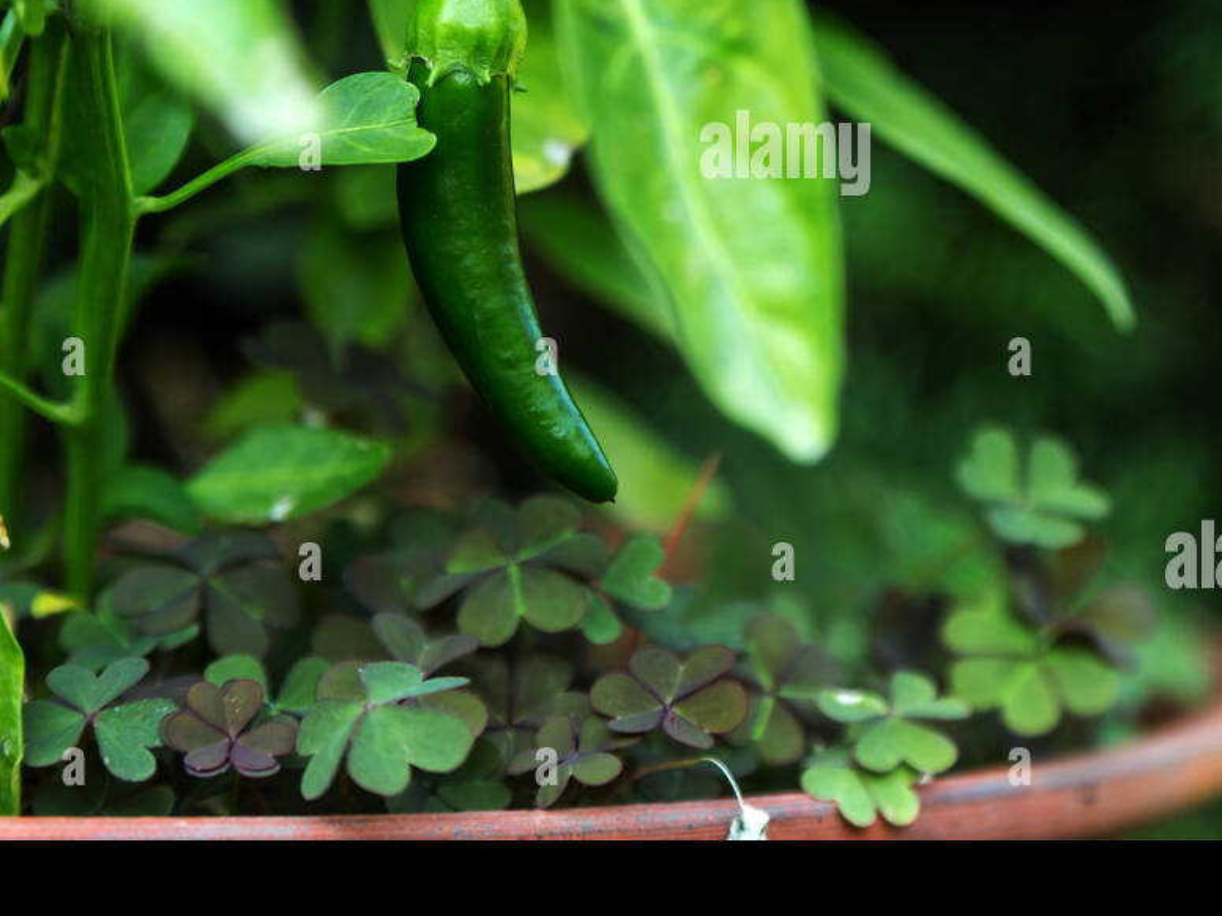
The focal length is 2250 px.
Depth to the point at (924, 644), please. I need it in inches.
12.7 inches.
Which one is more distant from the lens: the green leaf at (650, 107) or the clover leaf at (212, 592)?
The clover leaf.
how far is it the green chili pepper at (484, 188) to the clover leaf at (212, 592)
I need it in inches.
2.8 inches.
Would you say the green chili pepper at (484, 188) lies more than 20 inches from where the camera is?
No.
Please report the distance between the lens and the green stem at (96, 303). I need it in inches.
9.8 inches.
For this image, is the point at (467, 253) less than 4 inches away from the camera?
No.
